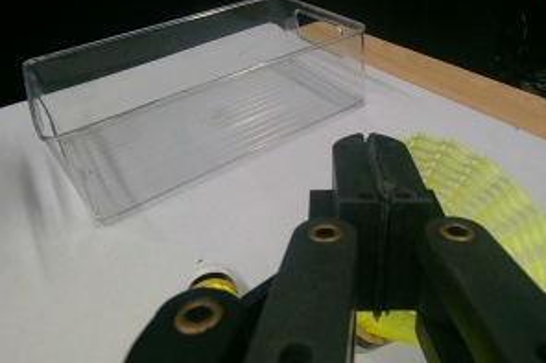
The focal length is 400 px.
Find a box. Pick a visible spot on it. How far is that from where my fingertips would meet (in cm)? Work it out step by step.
Where the fingertips would meet: at (362, 172), depth ≈ 11.2 cm
Box: at (165, 100), depth ≈ 26.6 cm
Ahead = object depth − fingertip depth = 26.6 − 11.2 = 15.4 cm
Right of the fingertips ≈ -11.9 cm
Down from the fingertips ≈ -3.7 cm
Distance = √(ahead² + right² + down²) = √(15.4² + (-11.9)² + (-3.7)²) = 19.8 cm
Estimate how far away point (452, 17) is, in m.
1.433
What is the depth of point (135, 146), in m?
0.271
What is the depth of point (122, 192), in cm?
28.4
